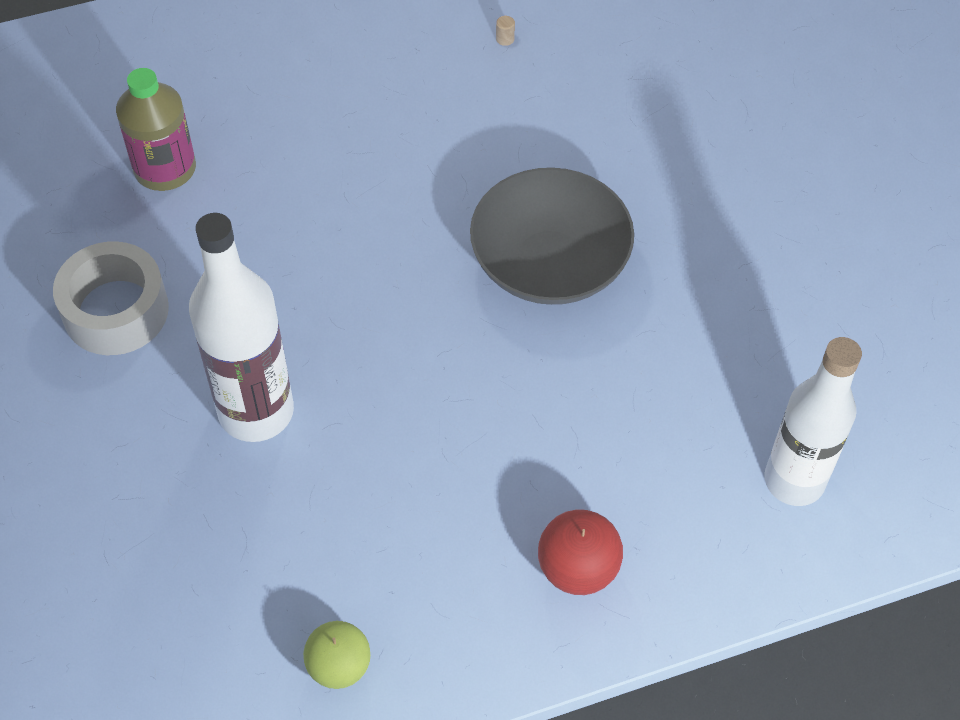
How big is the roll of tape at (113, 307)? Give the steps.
Actual size ≈ 11.7 cm
Edge pixels: (93, 245), (128, 351)
Size in pixels = sqrt((128 - 93)^2 + (351 - 245)^2) = 112 px
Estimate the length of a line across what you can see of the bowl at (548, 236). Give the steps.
Actual size ≈ 17.0 cm
Edge pixels: (470, 236), (633, 236)
Size in pixels = 633 - 470 = 163 px
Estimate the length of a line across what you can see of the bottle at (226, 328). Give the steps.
Actual size ≈ 7.3 cm
Edge pixels: (196, 337), (276, 316)
Size in pixels = sqrt((276 - 196)^2 + (337 - 316)^2) = 83 px
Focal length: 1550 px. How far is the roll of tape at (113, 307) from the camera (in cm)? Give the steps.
Depth = focal length * actual size / size in pixels = 1550 * 11.7 / 112 = 161.9 cm
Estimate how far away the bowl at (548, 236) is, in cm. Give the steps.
Depth = focal length * actual size / size in pixels = 1550 * 17.0 / 163 = 161.7 cm
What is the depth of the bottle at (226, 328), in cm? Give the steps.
Depth = focal length * actual size / size in pixels = 1550 * 7.3 / 83 = 136.3 cm
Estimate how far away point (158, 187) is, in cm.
168.6
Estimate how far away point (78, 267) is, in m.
1.578
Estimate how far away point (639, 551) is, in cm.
146.7
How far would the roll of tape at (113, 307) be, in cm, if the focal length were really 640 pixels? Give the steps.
Depth = focal length * actual size / size in pixels = 640 * 11.7 / 112 = 66.9 cm
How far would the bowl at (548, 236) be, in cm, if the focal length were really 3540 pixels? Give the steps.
Depth = focal length * actual size / size in pixels = 3540 * 17.0 / 163 = 369.2 cm
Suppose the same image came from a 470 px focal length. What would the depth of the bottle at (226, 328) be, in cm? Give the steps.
Depth = focal length * actual size / size in pixels = 470 * 7.3 / 83 = 41.3 cm
